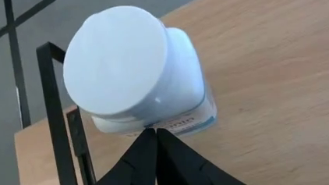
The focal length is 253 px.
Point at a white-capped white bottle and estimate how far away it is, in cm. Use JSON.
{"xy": [138, 71], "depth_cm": 7.5}
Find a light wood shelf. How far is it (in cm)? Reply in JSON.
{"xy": [286, 73], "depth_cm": 13.0}
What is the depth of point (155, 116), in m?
0.090
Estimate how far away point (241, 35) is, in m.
0.143
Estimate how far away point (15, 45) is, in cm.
145.0
